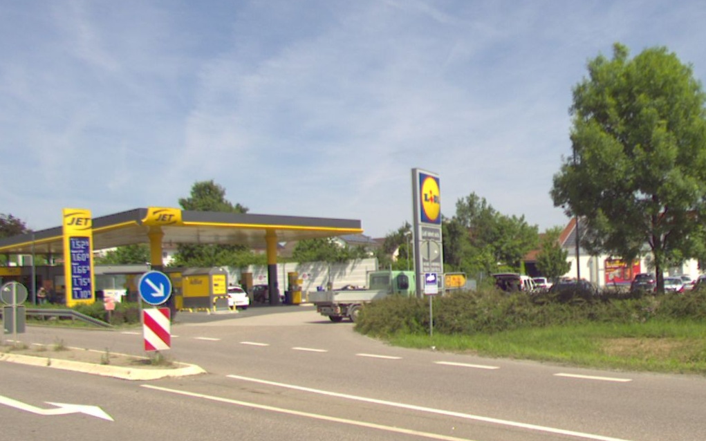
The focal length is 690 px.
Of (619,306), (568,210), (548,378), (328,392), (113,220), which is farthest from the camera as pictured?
(113,220)

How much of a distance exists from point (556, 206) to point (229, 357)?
10346 millimetres

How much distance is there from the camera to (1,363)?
17.3 m

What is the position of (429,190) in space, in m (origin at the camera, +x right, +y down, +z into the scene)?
(3.09, -1.17, 27.71)

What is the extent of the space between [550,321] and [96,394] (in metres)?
12.0

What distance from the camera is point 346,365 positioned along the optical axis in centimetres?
1490

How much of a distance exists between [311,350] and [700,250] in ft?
35.9

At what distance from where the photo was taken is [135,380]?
489 inches

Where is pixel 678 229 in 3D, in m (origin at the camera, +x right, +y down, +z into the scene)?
(8.92, 0.17, 17.86)

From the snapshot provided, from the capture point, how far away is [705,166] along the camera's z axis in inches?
675

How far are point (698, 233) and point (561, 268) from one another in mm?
19172

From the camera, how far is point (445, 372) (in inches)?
506

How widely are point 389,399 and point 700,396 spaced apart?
4.28 meters

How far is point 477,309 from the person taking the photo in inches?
802

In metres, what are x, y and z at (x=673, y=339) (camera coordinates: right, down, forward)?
(7.58, 2.70, 15.27)

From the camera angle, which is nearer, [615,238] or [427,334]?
[615,238]

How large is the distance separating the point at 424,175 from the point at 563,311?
1032cm

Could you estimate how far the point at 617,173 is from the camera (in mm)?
17505

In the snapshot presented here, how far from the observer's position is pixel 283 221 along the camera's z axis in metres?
47.6

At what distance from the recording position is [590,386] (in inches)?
397

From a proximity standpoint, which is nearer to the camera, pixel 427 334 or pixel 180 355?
pixel 180 355

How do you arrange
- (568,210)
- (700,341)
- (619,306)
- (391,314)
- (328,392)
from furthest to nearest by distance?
1. (391,314)
2. (568,210)
3. (619,306)
4. (700,341)
5. (328,392)
